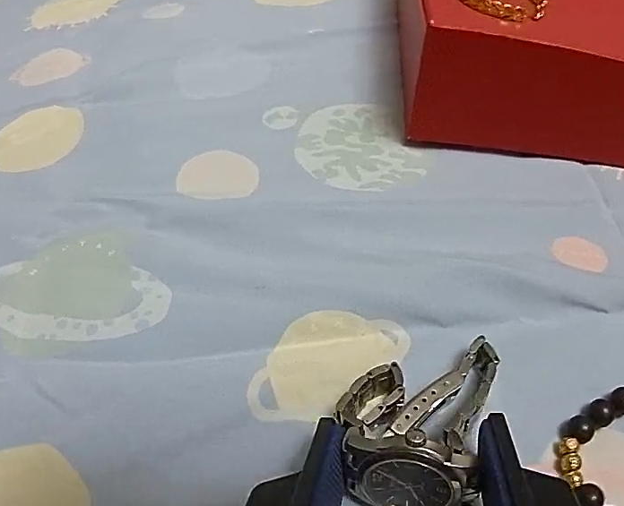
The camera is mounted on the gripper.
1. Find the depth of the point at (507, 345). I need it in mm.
147
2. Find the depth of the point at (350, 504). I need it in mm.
118
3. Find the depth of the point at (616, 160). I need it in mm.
196
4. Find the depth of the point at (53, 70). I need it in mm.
247
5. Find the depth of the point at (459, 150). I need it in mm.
202
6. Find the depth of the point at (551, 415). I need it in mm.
131
